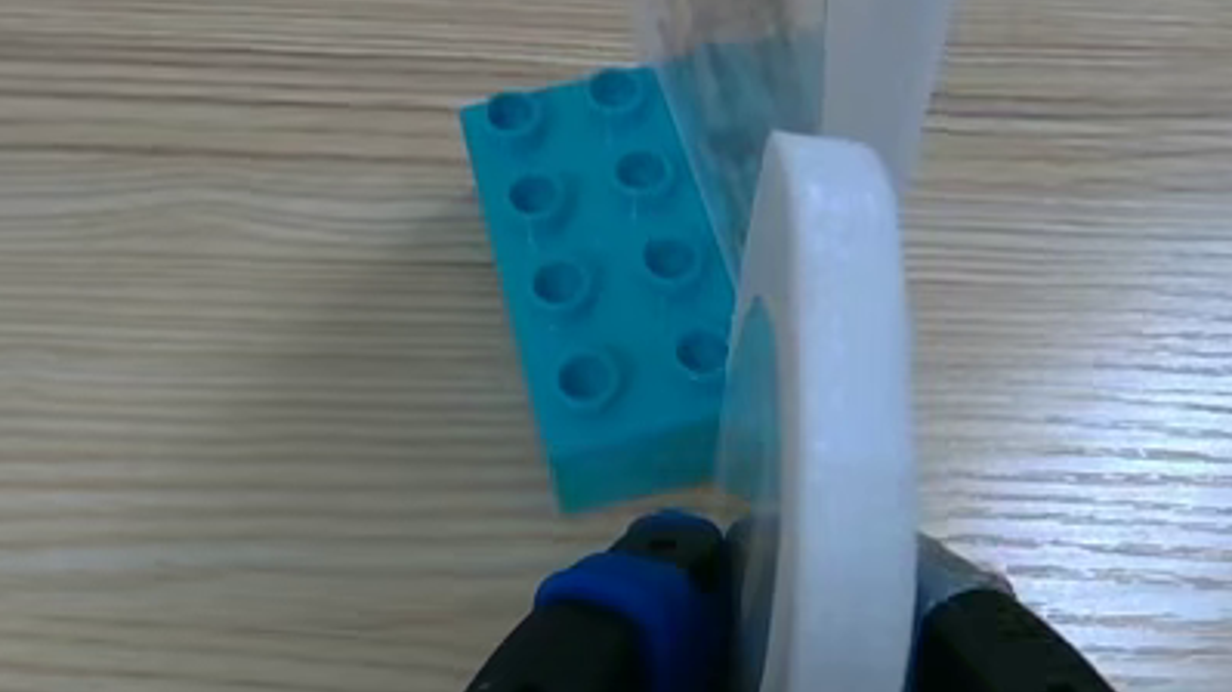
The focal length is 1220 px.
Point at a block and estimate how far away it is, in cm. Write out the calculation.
Position in the image: (600, 230)
Opposite edges: (565, 84), (666, 489)
Span in the image = sqrt((666 - 565)^2 + (489 - 84)^2) = 417 px
True span: about 6.4 cm
Distance = focal length * true span / span in the image = 1220 * 6.4 / 417 = 18.7 cm
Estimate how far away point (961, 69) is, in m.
0.222
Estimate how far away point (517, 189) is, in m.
0.177
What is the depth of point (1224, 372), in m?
0.195
